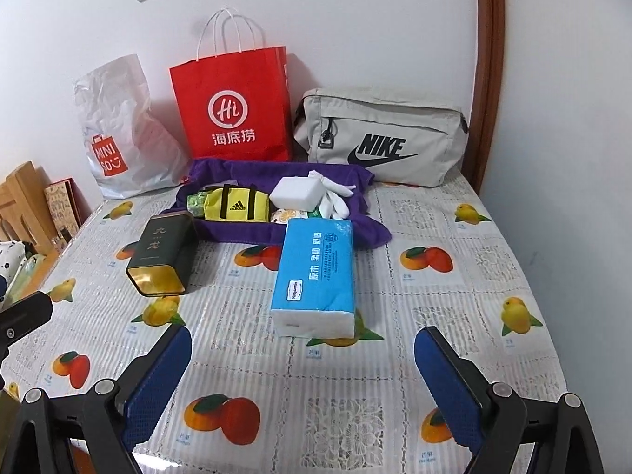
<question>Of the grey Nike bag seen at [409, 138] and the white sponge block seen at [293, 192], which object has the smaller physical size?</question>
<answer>the white sponge block</answer>
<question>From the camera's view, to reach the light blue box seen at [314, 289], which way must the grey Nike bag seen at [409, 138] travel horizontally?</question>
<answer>left</answer>
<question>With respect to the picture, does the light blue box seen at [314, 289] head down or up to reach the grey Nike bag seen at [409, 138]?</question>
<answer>up</answer>
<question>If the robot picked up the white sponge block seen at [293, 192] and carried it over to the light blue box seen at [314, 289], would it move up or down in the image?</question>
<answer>down</answer>
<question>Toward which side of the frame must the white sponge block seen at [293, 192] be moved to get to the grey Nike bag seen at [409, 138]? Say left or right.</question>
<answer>right</answer>
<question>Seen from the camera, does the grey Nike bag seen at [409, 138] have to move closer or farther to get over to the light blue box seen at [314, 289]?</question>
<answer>closer</answer>
